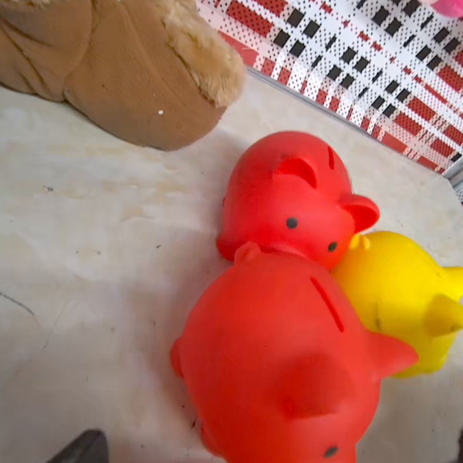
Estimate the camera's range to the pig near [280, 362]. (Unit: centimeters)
16.9 centimeters

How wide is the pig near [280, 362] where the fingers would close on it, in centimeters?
10.5 centimeters

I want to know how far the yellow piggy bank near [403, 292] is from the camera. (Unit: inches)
11.2 inches

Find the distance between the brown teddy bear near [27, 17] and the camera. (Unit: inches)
7.5 inches

